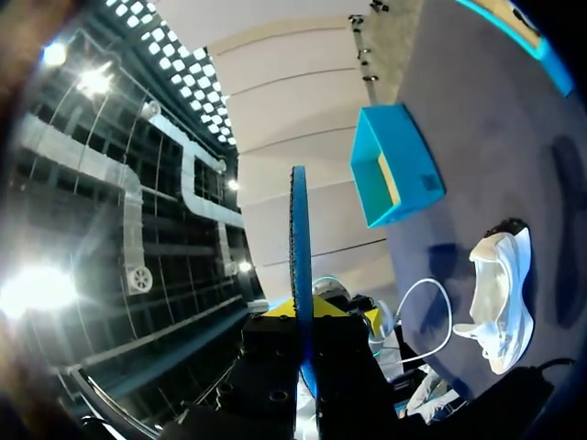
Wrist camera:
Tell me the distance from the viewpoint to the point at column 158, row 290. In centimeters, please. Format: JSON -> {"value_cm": 347}
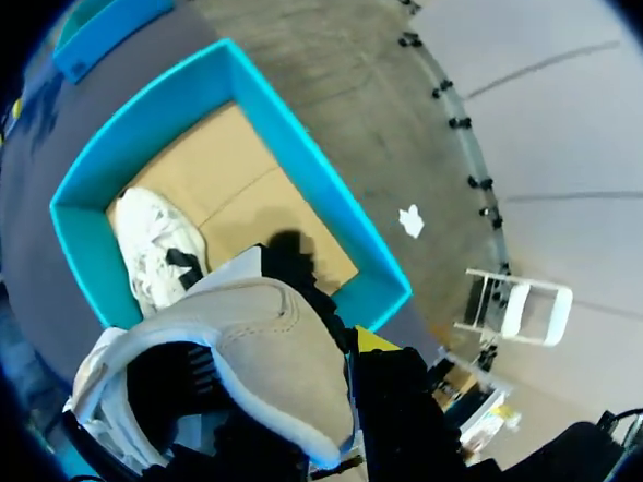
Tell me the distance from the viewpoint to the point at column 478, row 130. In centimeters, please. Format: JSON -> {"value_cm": 125}
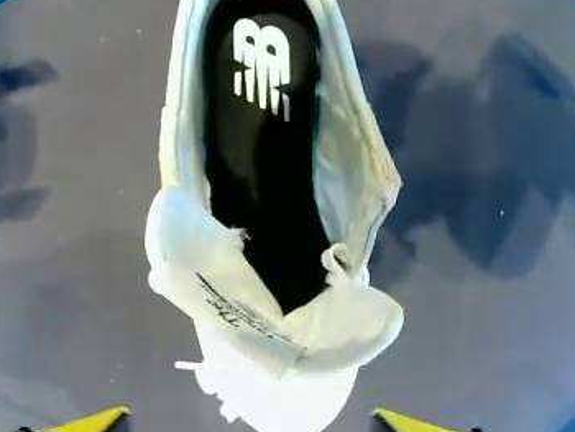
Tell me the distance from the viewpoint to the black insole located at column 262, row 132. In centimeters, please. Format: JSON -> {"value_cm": 18}
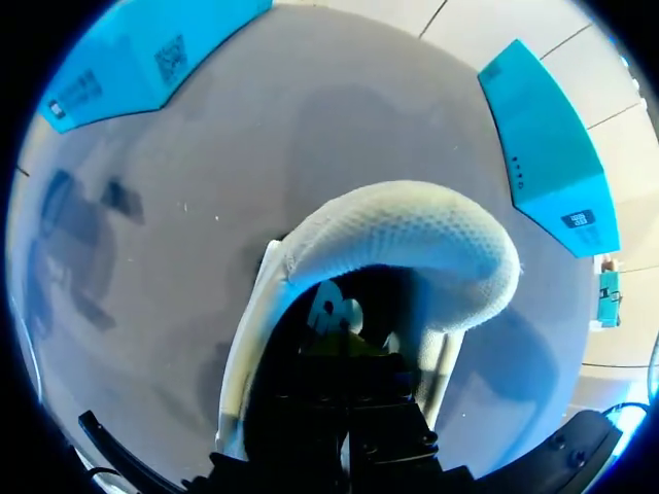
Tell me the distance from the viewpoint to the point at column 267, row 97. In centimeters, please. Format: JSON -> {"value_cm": 15}
